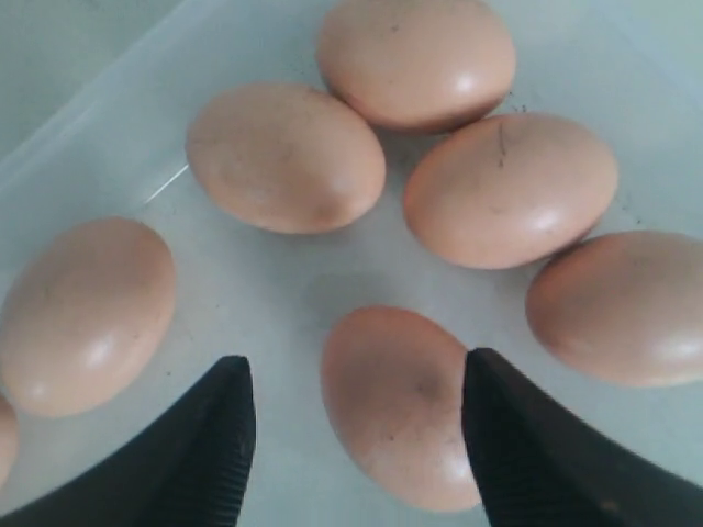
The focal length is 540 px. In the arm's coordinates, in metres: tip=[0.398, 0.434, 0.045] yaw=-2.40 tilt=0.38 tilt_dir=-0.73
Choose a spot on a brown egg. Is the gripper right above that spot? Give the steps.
Brown egg: at (89, 310)
Going straight down, the gripper lands at: (357, 370)
Gap right in the picture ≈ -0.071 m
Gap up in the picture ≈ 0.015 m
Picture right, in the arm's axes = (cos(yaw), sin(yaw)) = (cos(-2.40), sin(-2.40)) = (-0.737, -0.675)
Picture up, in the arm's axes = (-sin(yaw), cos(yaw)) = (0.675, -0.737)
Move = gap right × picture right + gap up × picture up = -0.071 × (-0.737, -0.675) + 0.015 × (0.675, -0.737) = (0.062, 0.037) m
Target = tip + move = (0.398, 0.434) + (0.062, 0.037) = (0.460, 0.471) m
Length of the move = √(0.062² + 0.037²) = 0.072 m
Lined up (within 0.02 m)? 0.072 ≥ 0.02, so no
